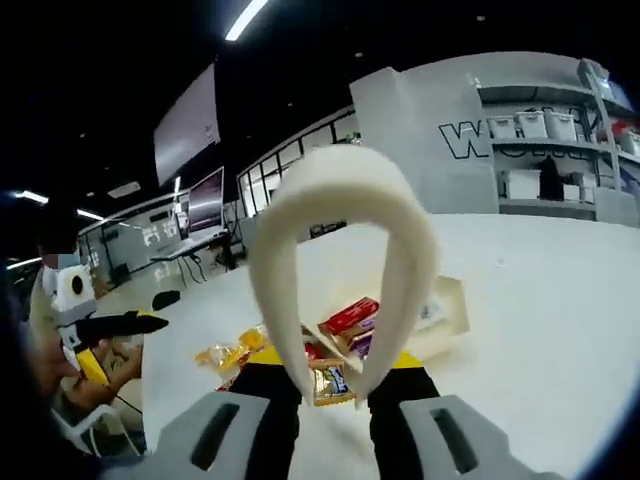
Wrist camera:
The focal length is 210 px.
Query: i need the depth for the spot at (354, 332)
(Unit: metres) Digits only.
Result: 0.230
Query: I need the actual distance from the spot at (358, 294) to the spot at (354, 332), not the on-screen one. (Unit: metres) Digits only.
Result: 0.119
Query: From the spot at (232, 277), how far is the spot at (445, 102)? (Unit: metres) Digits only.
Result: 2.892
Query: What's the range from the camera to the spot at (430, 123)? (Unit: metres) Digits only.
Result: 2.113
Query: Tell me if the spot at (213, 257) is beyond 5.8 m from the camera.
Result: No.
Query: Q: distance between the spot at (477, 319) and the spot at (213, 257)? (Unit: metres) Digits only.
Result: 4.739
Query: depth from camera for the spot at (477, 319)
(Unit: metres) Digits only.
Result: 0.219
